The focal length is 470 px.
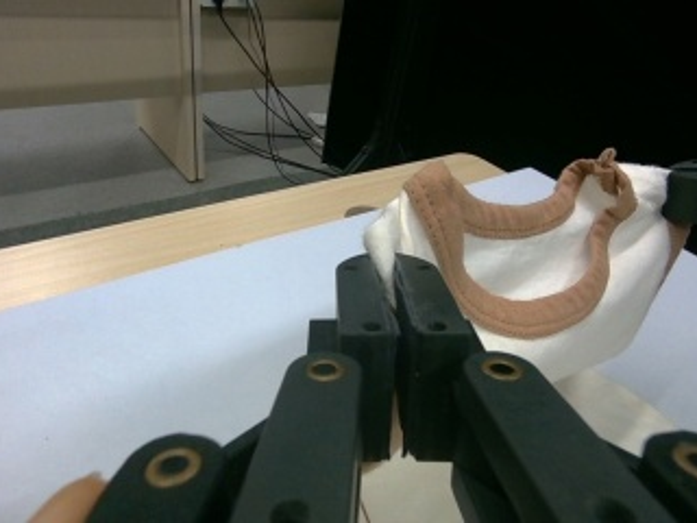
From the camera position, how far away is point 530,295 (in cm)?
17.4

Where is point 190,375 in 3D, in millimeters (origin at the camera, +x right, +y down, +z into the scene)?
(-92, 67, 274)

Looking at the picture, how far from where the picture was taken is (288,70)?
66.51 inches

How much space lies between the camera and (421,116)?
139.7 cm

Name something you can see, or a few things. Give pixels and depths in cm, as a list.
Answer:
- brown collar [523,312]: 16.4 cm

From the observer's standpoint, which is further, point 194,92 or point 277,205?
point 194,92

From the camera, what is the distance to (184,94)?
158.1 cm

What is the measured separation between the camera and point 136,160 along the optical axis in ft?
6.050

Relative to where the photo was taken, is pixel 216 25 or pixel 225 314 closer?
pixel 225 314

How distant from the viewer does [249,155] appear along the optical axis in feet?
6.606

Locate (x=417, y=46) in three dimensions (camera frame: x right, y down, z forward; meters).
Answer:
(0.186, -0.582, 1.282)

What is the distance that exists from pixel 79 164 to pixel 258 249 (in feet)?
5.604

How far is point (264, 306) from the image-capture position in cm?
32.9

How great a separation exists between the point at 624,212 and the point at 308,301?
8.22 inches

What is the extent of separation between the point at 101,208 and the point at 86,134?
61.0cm

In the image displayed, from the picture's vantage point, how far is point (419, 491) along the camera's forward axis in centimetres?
23.8

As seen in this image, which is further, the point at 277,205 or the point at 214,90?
the point at 214,90

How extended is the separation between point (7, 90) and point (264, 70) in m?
0.758
